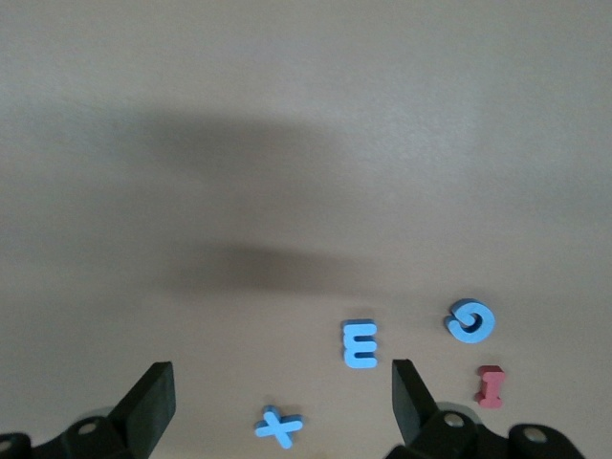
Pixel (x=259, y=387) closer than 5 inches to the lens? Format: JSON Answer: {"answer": false}
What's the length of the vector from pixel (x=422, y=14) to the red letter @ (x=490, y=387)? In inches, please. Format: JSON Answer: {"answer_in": 10.4}
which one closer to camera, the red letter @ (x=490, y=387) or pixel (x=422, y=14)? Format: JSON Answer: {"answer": "pixel (x=422, y=14)"}
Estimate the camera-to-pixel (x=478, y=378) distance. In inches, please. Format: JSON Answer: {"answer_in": 11.2}
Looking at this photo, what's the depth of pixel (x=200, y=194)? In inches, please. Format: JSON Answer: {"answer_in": 9.9}
